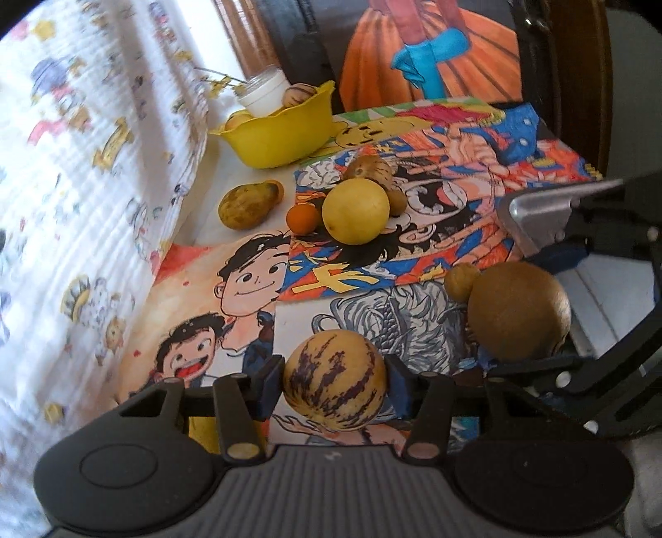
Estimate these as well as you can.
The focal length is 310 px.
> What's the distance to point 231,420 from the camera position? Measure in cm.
~7.4 centimetres
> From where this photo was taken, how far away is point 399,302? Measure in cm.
~20.5 centimetres
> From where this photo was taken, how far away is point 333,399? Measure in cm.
~12.1 centimetres
